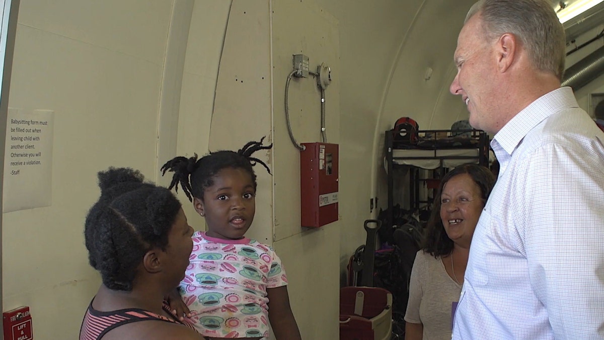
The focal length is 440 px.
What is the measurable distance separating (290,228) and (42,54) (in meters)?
1.24

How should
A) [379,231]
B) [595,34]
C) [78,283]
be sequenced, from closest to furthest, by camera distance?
[78,283] < [379,231] < [595,34]

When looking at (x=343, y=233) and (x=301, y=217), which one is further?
(x=343, y=233)

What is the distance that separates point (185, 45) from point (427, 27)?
401cm

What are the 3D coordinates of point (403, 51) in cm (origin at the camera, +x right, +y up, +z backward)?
(115, 135, -497)

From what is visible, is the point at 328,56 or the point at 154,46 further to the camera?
the point at 328,56

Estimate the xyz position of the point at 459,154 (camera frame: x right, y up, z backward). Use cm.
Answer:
(158, 16, -436)

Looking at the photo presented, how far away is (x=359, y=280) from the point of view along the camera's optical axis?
3961 millimetres

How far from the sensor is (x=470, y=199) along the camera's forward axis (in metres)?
1.69

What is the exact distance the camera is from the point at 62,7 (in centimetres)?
143

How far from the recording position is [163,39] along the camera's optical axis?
1.89 meters

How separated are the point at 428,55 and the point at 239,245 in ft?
16.1

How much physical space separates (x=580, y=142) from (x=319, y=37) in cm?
176

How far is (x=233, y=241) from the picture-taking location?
159 cm

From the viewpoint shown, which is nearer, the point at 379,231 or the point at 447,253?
the point at 447,253

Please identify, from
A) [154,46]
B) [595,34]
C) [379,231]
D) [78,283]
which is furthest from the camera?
[595,34]

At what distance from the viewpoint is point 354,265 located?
12.8 ft

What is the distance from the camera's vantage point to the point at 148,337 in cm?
88

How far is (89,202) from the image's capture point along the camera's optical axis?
1.57 metres

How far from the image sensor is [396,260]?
13.8ft

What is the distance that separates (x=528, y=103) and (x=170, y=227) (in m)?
0.86

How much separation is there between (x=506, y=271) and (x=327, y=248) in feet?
5.53

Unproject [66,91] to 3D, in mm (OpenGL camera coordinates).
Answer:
(-788, 263, -1459)
